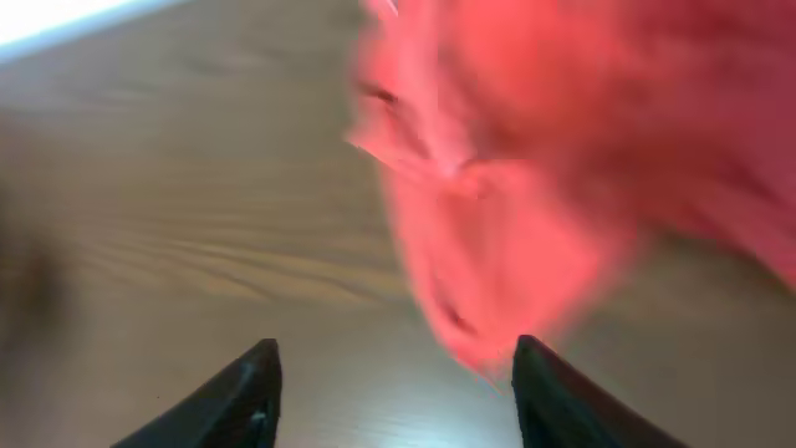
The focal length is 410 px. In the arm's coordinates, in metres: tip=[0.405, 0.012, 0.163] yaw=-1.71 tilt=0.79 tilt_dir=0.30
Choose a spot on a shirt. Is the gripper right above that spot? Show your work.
Shirt: at (522, 187)
Spot straight below the gripper: (504, 350)
Offset right in the picture ~ 0.019 m
Offset up in the picture ~ 0.102 m
Picture right, in the arm's axes = (cos(yaw), sin(yaw)) = (cos(-1.71), sin(-1.71)) = (-0.139, -0.990)
Picture up, in the arm's axes = (-sin(yaw), cos(yaw)) = (0.990, -0.139)
Move = offset right * picture right + offset up * picture up = 0.019 * (-0.139, -0.990) + 0.102 * (0.990, -0.139) = (0.098, -0.033) m
New position = tip + move = (0.405, 0.012) + (0.098, -0.033) = (0.503, -0.021) m
Length of the move = sqrt(0.098**2 + (-0.033)**2) = 0.103 m
Lined up (within 0.02 m)? 0.103 >= 0.02, so no
